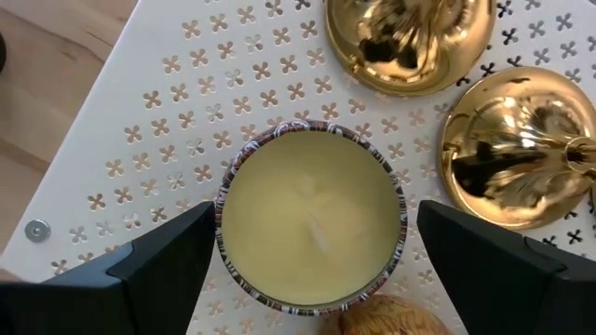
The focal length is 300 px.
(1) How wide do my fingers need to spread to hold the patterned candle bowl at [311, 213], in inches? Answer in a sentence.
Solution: The true width of the patterned candle bowl at [311, 213] is 2.4 in.
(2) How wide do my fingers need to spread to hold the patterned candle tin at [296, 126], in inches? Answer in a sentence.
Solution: The true width of the patterned candle tin at [296, 126] is 2.4 in.
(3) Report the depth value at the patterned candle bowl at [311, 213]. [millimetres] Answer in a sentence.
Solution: The patterned candle bowl at [311, 213] appears at a camera distance of 100 mm.
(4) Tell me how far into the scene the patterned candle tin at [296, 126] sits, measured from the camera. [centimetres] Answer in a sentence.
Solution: From the lens, the patterned candle tin at [296, 126] is about 9.5 cm away.
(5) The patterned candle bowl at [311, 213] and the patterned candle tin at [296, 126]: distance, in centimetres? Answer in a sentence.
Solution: The 3D distance between the patterned candle bowl at [311, 213] and the patterned candle tin at [296, 126] comes to 2.9 cm.
